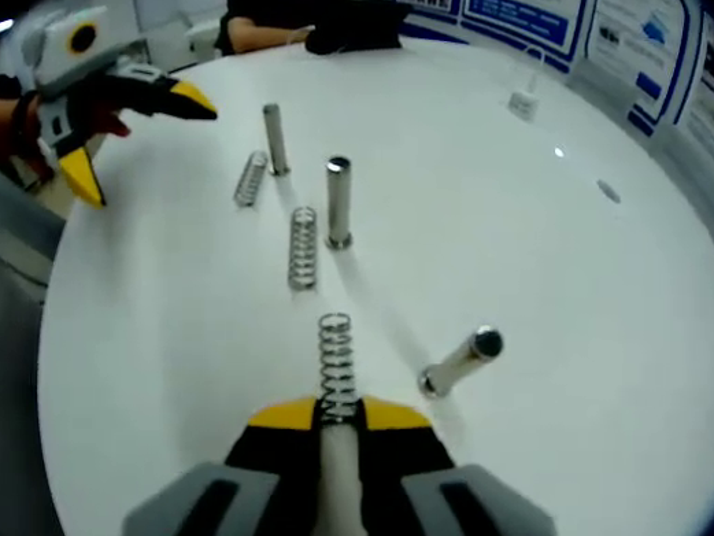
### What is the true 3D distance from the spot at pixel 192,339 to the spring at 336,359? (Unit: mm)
Looks like 78 mm.

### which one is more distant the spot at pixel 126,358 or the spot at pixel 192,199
Probably the spot at pixel 192,199.

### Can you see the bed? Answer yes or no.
no

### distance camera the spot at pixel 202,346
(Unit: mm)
Depth: 132 mm.

